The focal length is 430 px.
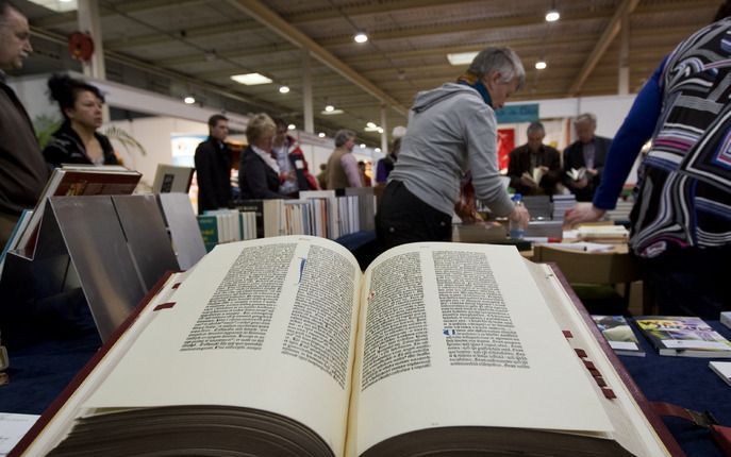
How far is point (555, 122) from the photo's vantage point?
6.64 m

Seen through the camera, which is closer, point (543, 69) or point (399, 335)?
point (399, 335)

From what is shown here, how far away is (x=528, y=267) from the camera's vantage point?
2.05 feet

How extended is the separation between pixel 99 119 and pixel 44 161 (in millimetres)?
788

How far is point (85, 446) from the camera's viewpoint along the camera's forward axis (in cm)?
36

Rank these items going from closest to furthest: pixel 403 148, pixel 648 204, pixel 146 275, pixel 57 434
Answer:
pixel 57 434 < pixel 146 275 < pixel 648 204 < pixel 403 148

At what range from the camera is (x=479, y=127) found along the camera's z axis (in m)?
1.58

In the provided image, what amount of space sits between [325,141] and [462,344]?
946cm

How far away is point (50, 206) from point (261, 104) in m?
13.8

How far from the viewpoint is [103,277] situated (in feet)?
2.32

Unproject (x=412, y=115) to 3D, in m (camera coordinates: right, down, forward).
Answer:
(0.20, -0.49, 1.87)

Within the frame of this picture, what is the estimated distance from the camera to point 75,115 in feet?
6.96

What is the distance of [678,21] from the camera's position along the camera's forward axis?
782 cm

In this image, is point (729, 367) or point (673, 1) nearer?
point (729, 367)

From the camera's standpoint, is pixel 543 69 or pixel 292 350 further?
pixel 543 69

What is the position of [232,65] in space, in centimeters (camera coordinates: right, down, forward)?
(-297, -365, 970)

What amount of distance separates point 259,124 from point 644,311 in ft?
7.94

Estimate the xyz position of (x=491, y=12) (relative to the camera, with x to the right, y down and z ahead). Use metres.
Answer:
(2.03, -3.50, 7.01)

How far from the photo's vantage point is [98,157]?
224 cm

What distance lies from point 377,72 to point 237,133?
4.36 m

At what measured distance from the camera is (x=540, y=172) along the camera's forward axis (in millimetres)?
3641

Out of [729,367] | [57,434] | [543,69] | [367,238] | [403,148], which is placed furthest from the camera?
[543,69]

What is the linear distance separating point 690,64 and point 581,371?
0.98 m
